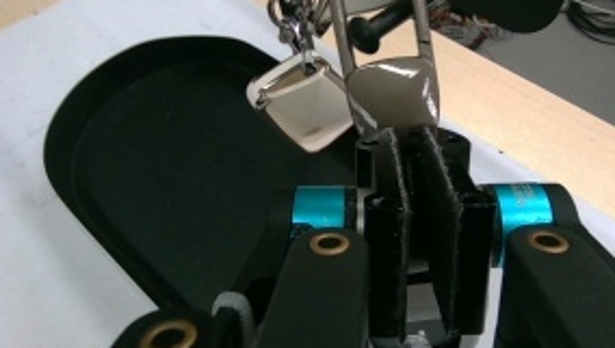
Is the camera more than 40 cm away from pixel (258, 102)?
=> Nope.
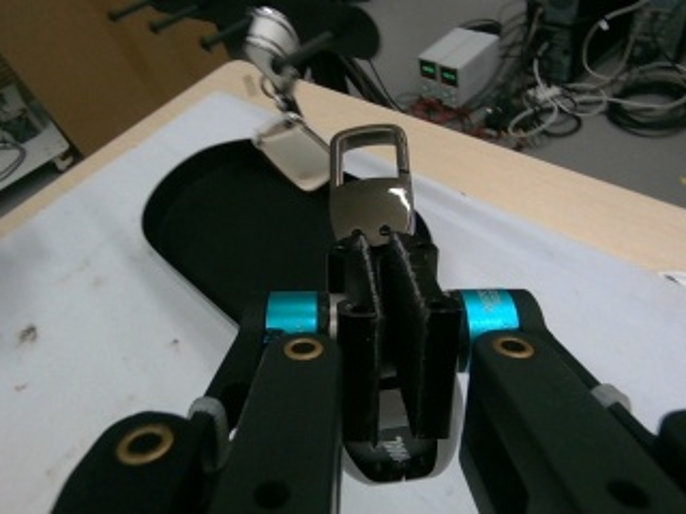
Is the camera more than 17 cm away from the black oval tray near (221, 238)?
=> Yep.
